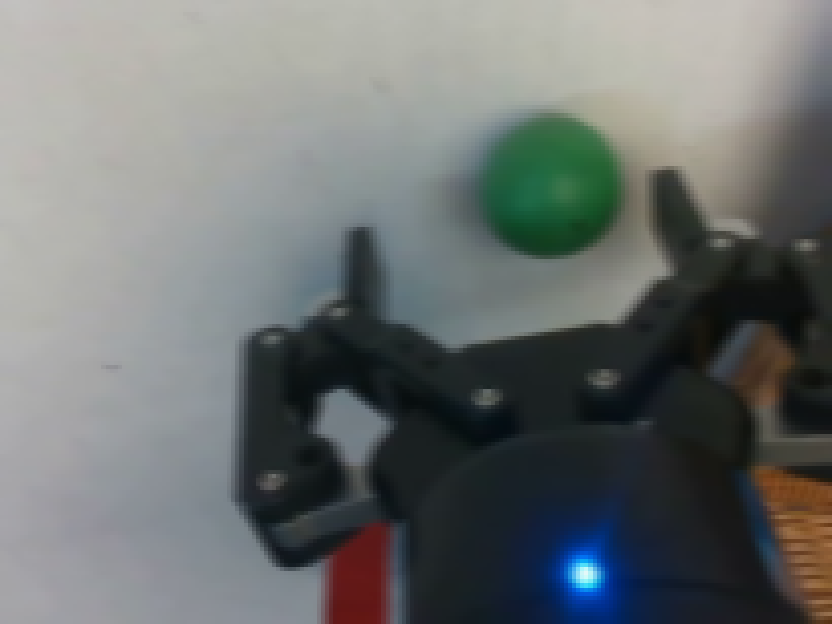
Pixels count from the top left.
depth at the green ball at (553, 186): 9.0 in
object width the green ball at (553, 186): 1.7 in
